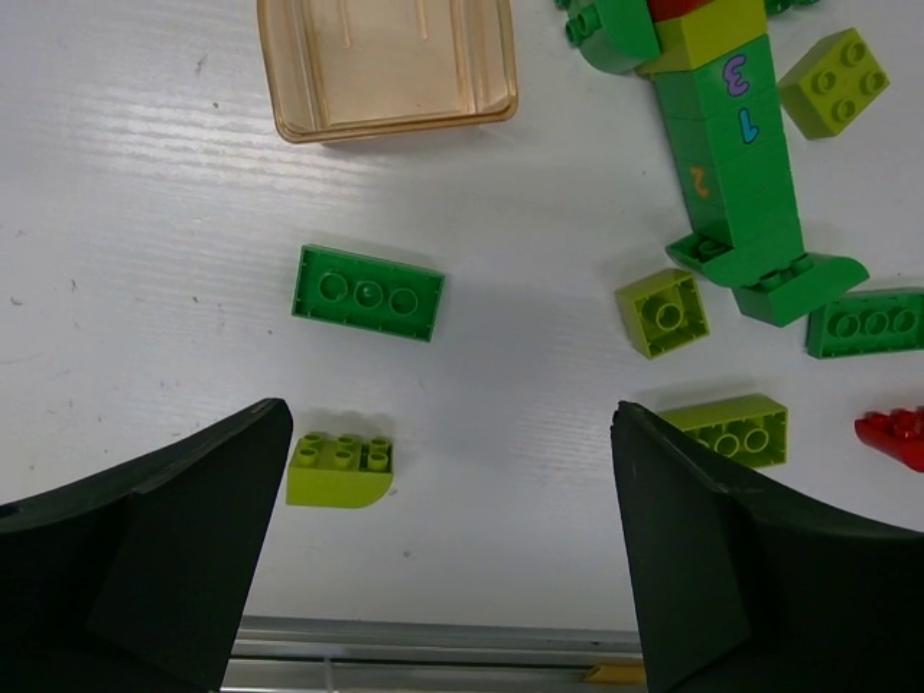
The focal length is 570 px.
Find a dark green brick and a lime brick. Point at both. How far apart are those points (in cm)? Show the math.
Dark green brick: pixel (698, 94), depth ≈ 21.6 cm
Lime brick: pixel (839, 78), depth ≈ 24.4 cm
Difference across the image ≈ 7.7 cm
Depth difference = 24.4 - 21.6 = 2.8 cm
Straight-line distance = √(difference across the image² + depth difference²) = √(7.7² + 2.8²) = 8.2 cm
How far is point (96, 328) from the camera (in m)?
0.26
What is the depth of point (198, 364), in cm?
26.5
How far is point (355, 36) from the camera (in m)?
0.23
